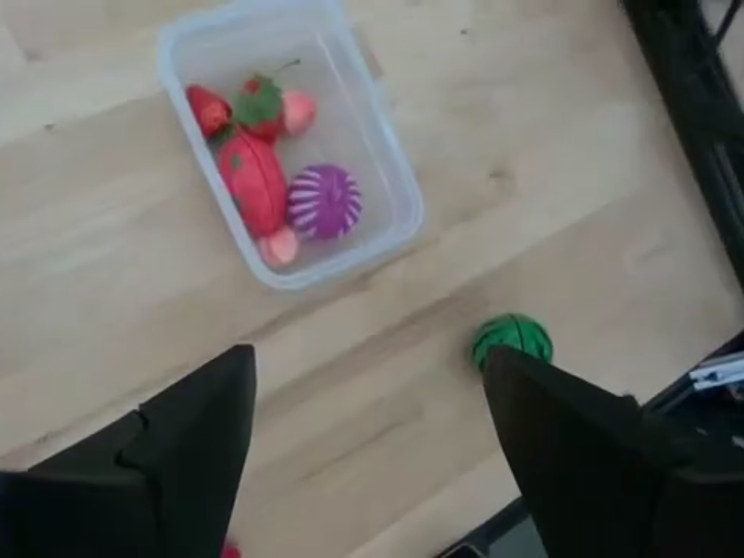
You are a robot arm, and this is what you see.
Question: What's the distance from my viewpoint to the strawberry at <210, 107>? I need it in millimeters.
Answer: 345 mm or so.

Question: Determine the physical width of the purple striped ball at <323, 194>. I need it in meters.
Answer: 0.05 m or so.

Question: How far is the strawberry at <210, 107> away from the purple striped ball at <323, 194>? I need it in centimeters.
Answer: I'd say 10 cm.

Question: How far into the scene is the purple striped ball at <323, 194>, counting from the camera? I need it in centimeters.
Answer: It's 35 cm away.

